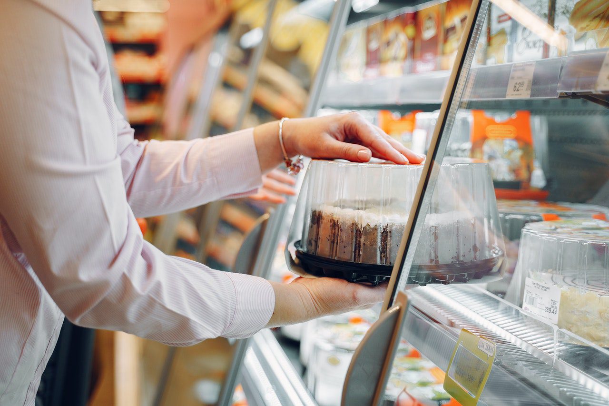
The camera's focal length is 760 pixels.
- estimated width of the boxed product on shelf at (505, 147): 0.137 m
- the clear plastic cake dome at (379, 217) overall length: 0.244 m
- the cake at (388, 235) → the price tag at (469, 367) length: 0.178 m
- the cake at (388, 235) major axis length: 0.206 m
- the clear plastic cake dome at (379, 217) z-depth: 0.902 m
